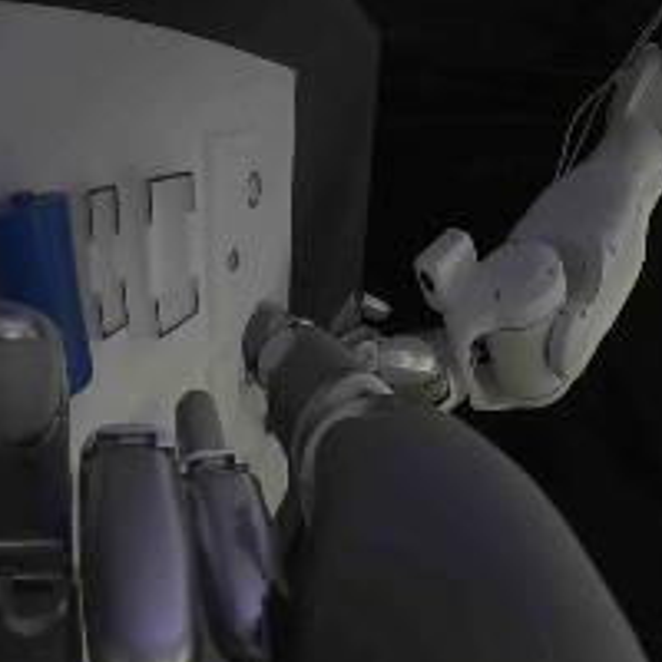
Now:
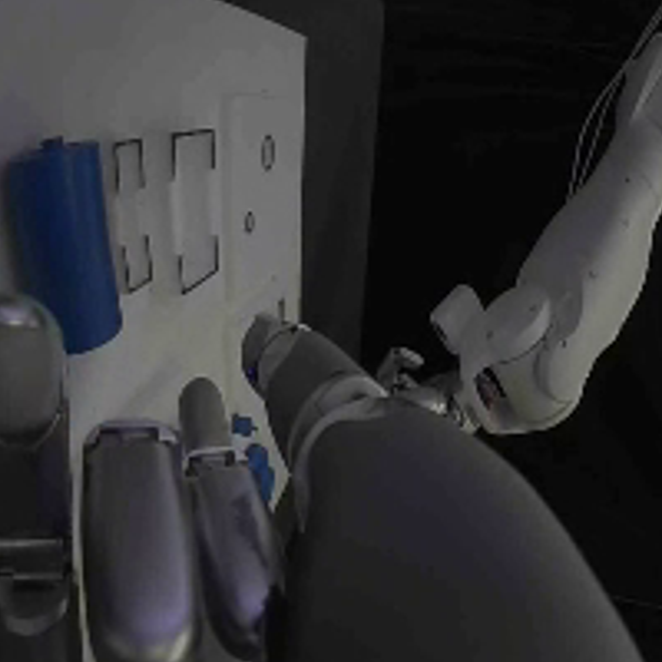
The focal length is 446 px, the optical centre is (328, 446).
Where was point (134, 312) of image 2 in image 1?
[108, 359]
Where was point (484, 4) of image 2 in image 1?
[482, 33]
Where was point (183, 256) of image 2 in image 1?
[161, 299]
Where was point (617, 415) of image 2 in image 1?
[611, 445]
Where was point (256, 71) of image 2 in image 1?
[242, 108]
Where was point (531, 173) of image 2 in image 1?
[526, 202]
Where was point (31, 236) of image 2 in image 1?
[1, 291]
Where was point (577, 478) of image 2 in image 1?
[571, 508]
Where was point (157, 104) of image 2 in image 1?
[136, 147]
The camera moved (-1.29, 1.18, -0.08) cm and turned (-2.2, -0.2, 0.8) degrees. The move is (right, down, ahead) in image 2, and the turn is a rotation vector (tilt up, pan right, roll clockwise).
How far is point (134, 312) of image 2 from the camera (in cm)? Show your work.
In image 1: (108, 359)
Lens distortion: too large to triangulate
Depth by eye ≈ 22.0 cm
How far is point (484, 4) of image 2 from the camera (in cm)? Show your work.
In image 1: (482, 33)
Lens distortion: too large to triangulate
Depth by eye ≈ 87.7 cm
